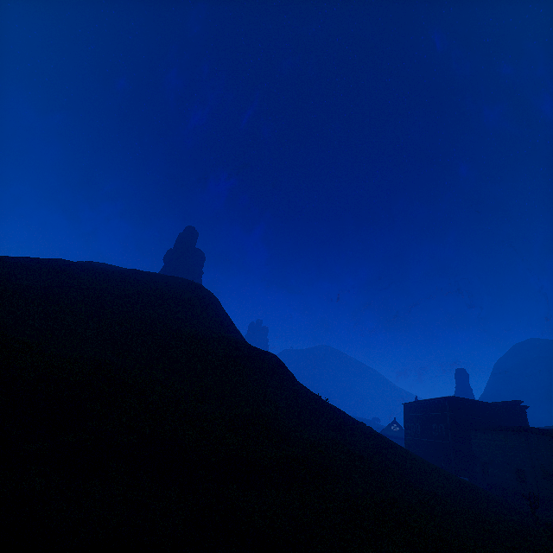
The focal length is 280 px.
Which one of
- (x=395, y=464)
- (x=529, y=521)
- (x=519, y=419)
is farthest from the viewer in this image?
(x=519, y=419)

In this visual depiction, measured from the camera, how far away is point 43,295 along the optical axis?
76.6 ft

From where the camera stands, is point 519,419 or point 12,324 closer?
point 12,324

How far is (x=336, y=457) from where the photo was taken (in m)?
19.6

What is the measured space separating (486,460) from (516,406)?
14.2m

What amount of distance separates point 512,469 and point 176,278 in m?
53.5

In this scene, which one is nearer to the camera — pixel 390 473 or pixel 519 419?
pixel 390 473

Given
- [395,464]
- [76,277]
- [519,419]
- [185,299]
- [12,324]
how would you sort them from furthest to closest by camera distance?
[519,419] > [185,299] > [76,277] > [395,464] > [12,324]

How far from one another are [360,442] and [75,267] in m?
39.6

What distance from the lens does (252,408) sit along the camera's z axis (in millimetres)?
19141

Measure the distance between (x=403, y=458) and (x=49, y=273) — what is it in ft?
140

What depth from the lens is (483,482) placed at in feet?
127

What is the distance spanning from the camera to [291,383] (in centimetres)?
3166

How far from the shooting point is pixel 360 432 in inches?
1252

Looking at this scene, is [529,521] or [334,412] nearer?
[529,521]

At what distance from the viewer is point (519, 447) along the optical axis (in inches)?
1254

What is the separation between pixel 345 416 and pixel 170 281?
3398 centimetres

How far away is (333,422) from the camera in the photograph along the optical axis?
29.6 m

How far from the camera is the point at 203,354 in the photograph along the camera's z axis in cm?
2358

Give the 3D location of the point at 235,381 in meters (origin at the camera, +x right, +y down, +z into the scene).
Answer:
(-3.34, 8.55, 22.52)

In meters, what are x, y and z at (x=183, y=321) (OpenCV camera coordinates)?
(-11.31, 5.52, 33.66)

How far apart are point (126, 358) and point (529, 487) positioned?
42.9 m

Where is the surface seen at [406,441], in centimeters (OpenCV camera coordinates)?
(2535, 3209, 5391)
